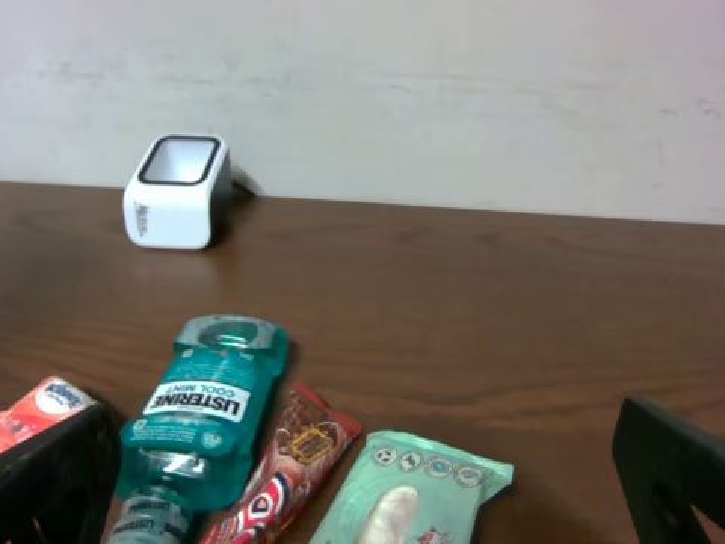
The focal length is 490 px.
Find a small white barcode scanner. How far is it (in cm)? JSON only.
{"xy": [178, 188], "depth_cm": 47.7}
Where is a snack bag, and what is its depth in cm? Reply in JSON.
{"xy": [55, 401], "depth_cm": 28.0}
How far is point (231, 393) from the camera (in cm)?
28.3
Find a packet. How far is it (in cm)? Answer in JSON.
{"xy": [417, 485], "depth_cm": 23.5}
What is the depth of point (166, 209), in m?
0.475
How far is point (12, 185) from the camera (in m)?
0.641
